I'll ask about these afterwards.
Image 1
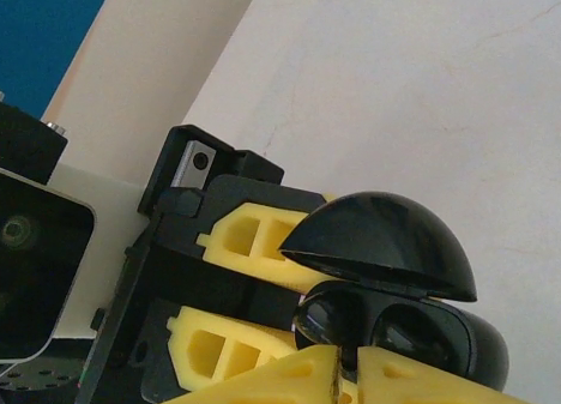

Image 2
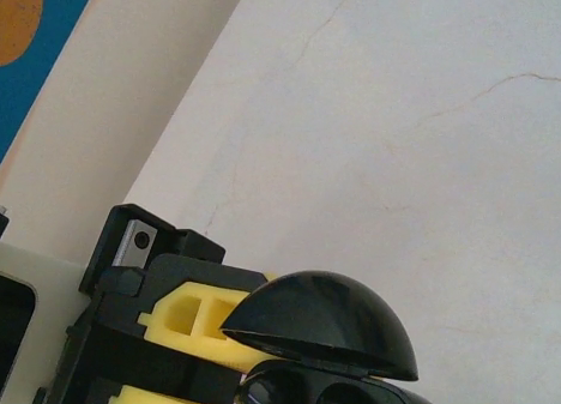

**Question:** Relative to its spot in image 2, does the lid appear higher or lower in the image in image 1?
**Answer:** higher

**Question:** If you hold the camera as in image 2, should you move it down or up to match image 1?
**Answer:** down

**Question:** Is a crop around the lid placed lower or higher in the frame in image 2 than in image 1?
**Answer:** lower

